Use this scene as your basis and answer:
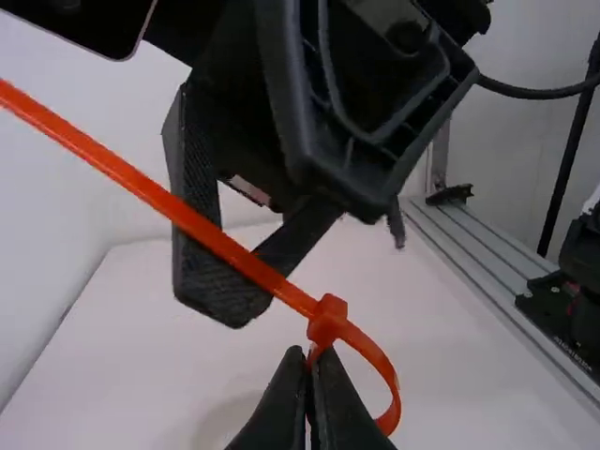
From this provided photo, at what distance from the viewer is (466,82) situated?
3.69 inches

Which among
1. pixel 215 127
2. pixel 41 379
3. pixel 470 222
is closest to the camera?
pixel 215 127

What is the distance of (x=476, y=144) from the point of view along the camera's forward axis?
87.1 cm

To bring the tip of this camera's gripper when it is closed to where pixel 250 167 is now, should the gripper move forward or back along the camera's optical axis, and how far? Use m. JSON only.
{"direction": "forward", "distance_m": 0.026}

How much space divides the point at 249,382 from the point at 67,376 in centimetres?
25.9

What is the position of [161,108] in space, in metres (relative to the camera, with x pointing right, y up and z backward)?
(-0.301, 0.247, -0.747)

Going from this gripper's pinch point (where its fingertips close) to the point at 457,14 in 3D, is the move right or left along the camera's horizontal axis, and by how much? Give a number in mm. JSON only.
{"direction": "right", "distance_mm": 46}

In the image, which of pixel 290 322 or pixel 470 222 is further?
pixel 470 222

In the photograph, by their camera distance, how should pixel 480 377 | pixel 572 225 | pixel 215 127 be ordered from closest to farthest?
pixel 215 127
pixel 572 225
pixel 480 377

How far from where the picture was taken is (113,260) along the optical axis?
31.09 inches

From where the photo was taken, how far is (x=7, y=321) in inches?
20.11

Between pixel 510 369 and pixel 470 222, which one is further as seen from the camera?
pixel 470 222

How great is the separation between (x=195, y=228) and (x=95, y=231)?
0.870 m

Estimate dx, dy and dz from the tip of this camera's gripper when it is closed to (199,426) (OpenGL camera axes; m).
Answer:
(-0.112, -0.167, -0.276)

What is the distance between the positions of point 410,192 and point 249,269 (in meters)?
0.874

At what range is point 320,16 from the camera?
7.1cm

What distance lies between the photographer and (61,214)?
693 mm

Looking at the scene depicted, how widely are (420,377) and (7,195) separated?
650 mm

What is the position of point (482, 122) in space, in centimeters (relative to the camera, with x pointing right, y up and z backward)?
(40.7, 24.9, -85.0)

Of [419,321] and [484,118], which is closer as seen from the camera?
[419,321]

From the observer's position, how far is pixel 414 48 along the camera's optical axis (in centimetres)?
9.5

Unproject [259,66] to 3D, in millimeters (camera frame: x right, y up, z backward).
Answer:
(-15, 50, -112)

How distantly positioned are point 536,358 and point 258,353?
0.354 metres

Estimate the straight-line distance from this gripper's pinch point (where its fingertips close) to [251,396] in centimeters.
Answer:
33.9

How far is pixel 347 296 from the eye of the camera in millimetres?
598

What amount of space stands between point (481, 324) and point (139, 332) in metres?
0.508

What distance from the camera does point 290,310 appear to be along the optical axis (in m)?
0.583
